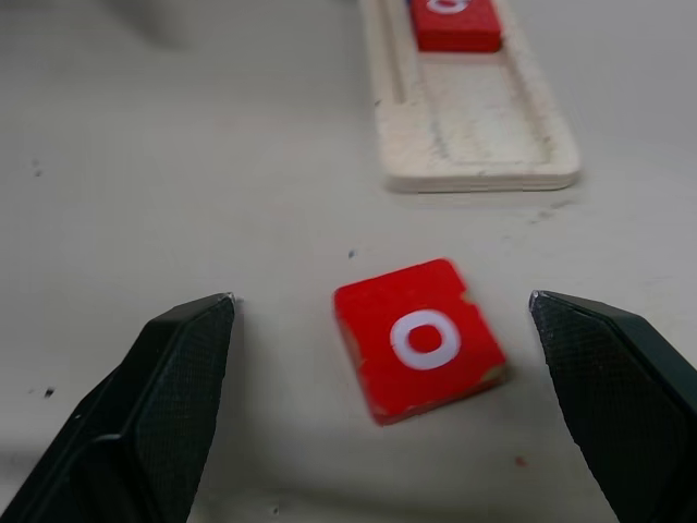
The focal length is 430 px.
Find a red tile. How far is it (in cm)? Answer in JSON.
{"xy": [422, 345], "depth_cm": 9.3}
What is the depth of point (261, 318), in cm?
10.2
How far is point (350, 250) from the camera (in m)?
0.111
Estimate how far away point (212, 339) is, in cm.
8.5
